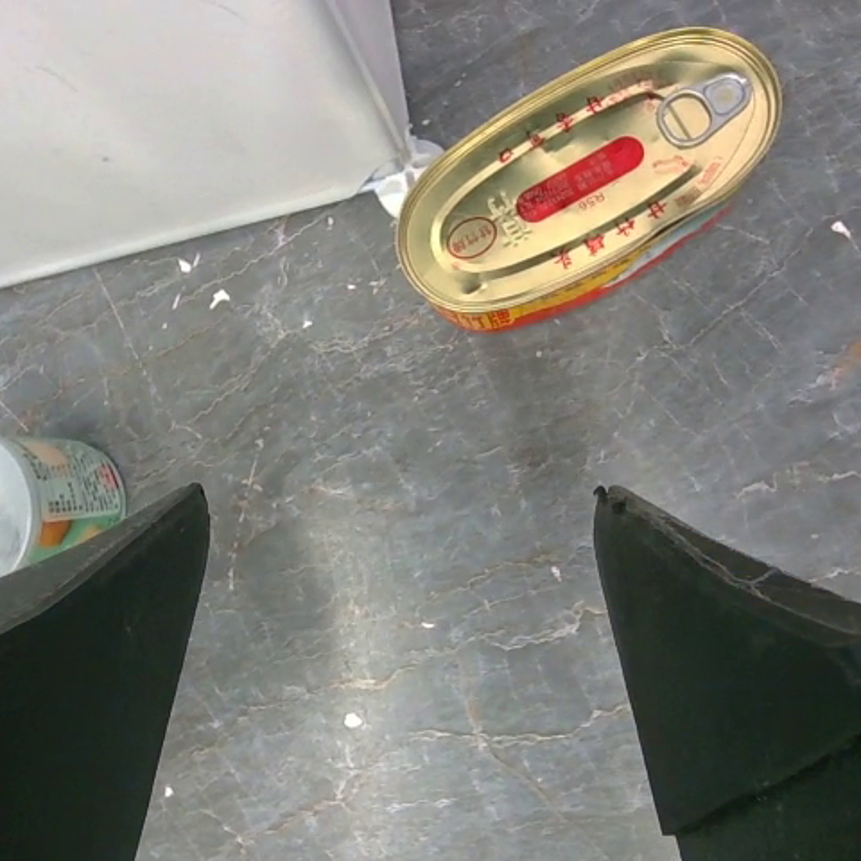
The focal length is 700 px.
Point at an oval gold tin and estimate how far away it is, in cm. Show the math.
Pixel: (564, 196)
Endpoints: (418, 290), (769, 64)
Apparent size = sqrt((769 - 418)^2 + (290 - 64)^2) = 417 px
Actual size ≈ 14.7 cm
Depth = focal length * actual size / apparent size = 700 * 14.7 / 417 = 24.7 cm
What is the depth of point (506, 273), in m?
0.263
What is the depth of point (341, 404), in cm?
31.7
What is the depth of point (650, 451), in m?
0.287
